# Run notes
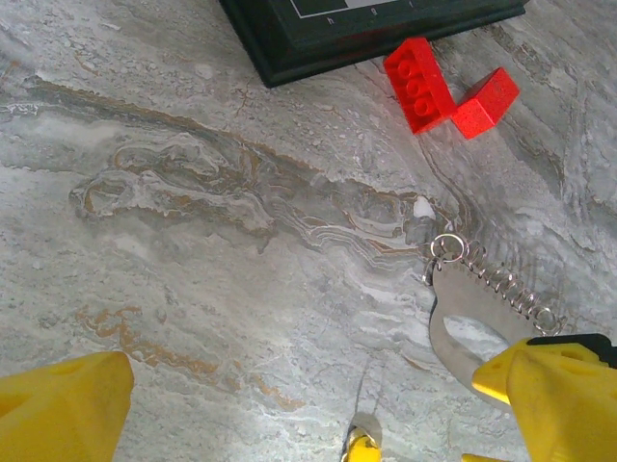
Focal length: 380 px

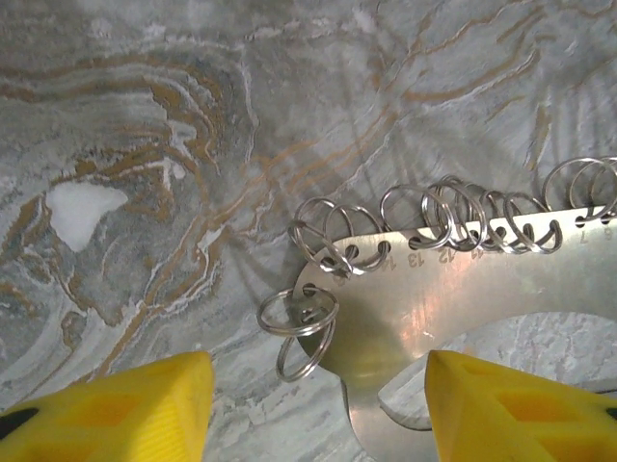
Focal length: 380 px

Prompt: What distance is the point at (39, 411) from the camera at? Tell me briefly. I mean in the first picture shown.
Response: It's about 6.5 centimeters away.

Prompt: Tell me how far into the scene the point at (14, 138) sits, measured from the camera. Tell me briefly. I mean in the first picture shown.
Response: Close to 17.8 centimeters.

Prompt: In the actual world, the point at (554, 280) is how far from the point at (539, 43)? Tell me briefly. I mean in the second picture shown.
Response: The distance is about 8.3 centimeters.

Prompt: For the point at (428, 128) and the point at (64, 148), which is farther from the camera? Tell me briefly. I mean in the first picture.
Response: I'd go with the point at (428, 128).

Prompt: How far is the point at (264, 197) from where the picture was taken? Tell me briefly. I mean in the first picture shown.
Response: I'd estimate 22.9 centimeters.

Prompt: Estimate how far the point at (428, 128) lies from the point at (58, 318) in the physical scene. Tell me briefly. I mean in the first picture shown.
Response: Best guess: 26.9 centimeters.

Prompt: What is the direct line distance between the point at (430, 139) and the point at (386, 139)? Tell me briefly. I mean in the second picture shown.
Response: Approximately 1.5 centimeters.

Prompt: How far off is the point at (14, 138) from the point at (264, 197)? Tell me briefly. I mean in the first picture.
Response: Somewhere around 12.6 centimeters.

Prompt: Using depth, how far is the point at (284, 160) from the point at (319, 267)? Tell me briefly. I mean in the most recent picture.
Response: roughly 3.5 centimeters

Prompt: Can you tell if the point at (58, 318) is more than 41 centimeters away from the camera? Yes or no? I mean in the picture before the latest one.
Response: no

